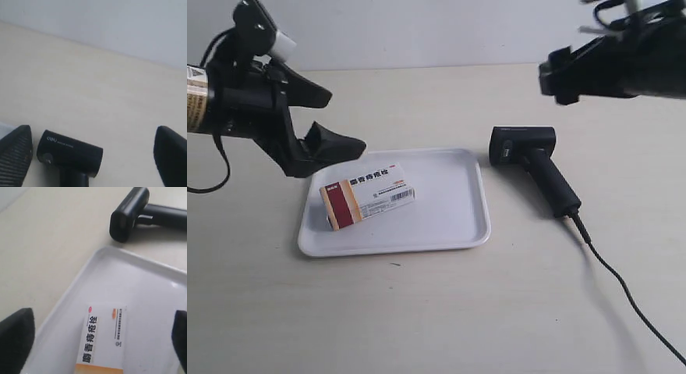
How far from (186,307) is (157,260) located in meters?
0.10

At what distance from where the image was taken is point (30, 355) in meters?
0.29

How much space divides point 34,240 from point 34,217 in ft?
0.24

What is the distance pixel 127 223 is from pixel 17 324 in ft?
0.86

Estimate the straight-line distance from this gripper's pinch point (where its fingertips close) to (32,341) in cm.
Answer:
4.6

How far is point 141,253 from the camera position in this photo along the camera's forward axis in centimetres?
35.2

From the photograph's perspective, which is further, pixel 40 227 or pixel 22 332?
pixel 40 227

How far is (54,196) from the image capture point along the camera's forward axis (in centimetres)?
48.0

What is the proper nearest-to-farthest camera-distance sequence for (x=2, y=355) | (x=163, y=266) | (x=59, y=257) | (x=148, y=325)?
(x=2, y=355) < (x=148, y=325) < (x=163, y=266) < (x=59, y=257)

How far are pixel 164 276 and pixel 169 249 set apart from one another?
0.06 meters

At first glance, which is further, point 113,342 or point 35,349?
point 35,349

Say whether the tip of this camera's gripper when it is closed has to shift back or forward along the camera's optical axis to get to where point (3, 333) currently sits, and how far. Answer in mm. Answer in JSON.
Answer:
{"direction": "back", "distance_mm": 32}

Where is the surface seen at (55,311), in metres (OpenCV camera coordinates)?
(-0.061, 0.050, 0.316)

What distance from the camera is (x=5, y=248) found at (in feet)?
1.36

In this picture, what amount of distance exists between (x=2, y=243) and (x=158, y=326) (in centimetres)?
35.8

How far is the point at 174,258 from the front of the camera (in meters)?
0.34

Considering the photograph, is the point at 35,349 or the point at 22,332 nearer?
the point at 22,332

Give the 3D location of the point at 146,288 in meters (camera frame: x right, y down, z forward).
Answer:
(0.087, 0.014, 0.313)

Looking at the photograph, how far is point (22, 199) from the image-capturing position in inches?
19.24

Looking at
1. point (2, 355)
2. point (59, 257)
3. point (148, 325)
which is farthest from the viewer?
point (59, 257)

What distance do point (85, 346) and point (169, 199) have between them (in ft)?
1.20

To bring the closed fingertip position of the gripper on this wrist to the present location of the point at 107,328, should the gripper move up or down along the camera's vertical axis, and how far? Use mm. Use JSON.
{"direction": "down", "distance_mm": 35}

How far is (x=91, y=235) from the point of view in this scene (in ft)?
1.29

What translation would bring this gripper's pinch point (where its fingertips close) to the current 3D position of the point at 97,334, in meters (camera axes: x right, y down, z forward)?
(-0.003, 0.041, 0.124)

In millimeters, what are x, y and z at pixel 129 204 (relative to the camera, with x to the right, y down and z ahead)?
(60, -128, 315)

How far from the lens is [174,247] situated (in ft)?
1.15

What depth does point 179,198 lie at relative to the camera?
41.6 cm
